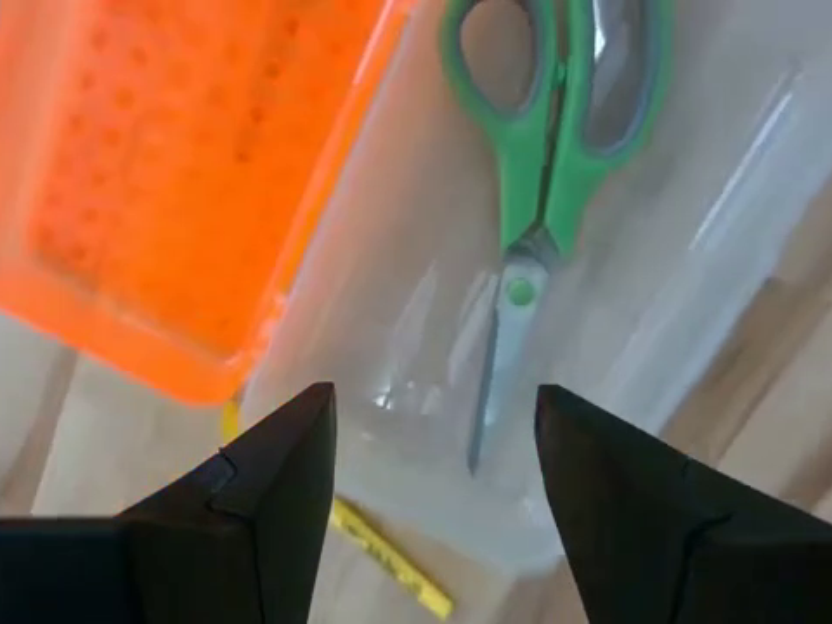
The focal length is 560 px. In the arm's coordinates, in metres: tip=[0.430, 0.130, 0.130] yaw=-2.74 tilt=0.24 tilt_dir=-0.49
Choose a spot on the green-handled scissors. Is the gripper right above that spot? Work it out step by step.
Green-handled scissors: pixel (538, 191)
Spot straight below the gripper: (465, 318)
Offset right in the picture ≈ 0.025 m
Offset up in the picture ≈ 0.049 m
Picture right, in the arm's axes = (cos(yaw), sin(yaw)) = (cos(-2.74), sin(-2.74)) = (-0.920, -0.391)
Picture up, in the arm's axes = (-sin(yaw), cos(yaw)) = (0.391, -0.920)
Move = offset right * picture right + offset up * picture up = 0.025 * (-0.920, -0.391) + 0.049 * (0.391, -0.920) = (-0.004, -0.055) m
Goal = tip + move = (0.430, 0.130) + (-0.004, -0.055) = (0.426, 0.075) m
Length of the move = sqrt((-0.004)^2 + (-0.055)^2) = 0.055 m
Lined up (within 0.02 m)? 0.055 >= 0.02, so no
